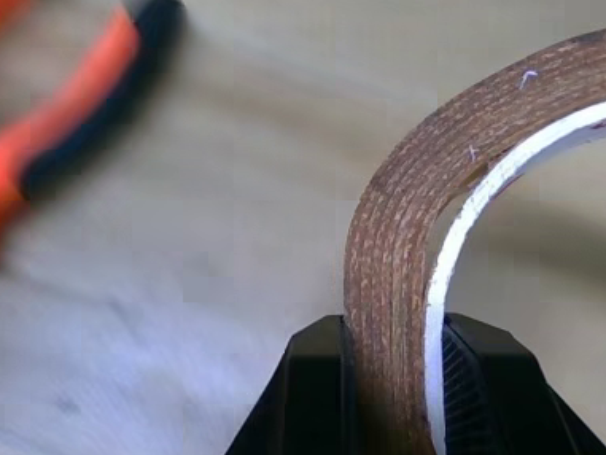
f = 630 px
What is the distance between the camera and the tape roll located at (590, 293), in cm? 15.4 cm
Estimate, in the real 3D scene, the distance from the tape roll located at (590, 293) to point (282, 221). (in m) 0.080 m
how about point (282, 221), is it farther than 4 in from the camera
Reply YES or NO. YES
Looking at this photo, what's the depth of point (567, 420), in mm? 68 mm
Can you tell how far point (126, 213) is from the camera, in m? 0.157 m
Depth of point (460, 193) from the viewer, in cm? 9.8 cm
